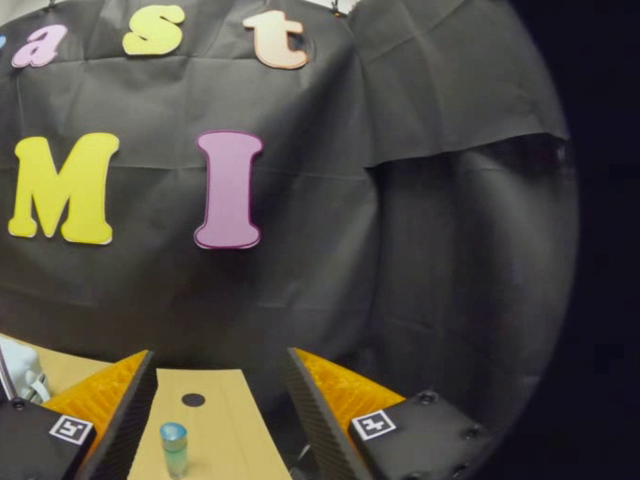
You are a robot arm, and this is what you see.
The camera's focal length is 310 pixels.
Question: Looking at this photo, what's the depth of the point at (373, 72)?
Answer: Around 928 mm

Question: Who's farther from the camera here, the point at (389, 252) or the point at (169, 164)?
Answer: The point at (389, 252)

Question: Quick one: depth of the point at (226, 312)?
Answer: Around 785 mm

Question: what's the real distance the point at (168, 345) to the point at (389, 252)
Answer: Around 720 mm

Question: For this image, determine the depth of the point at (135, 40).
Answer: Around 644 mm

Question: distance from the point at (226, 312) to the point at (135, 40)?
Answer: Around 994 mm

